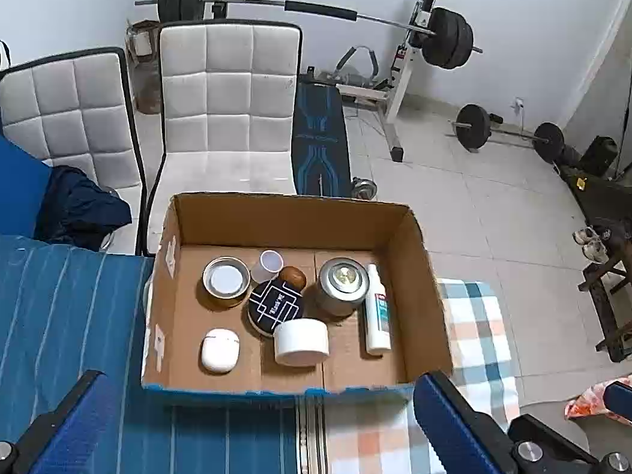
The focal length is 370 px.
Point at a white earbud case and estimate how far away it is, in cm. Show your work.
Pixel: (219, 351)
Edges: (216, 374), (222, 329)
Apparent span = √((222 − 216)² + (374 − 329)²) = 45 px
Physical span ≈ 5.6 cm
Depth = focal length × physical span / apparent span = 370 × 5.6 / 45 = 46.0 cm
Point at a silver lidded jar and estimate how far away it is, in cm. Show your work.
Pixel: (227, 282)
Edges: (210, 296), (243, 263)
Apparent span = √((243 − 210)² + (296 − 263)²) = 47 px
Physical span ≈ 6.3 cm
Depth = focal length × physical span / apparent span = 370 × 6.3 / 47 = 49.6 cm
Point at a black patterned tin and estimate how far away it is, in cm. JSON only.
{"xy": [276, 308], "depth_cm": 46.2}
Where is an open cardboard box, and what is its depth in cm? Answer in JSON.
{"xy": [431, 302], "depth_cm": 40.7}
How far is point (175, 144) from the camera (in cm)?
106.2
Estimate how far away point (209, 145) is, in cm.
107.5
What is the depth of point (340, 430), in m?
0.408
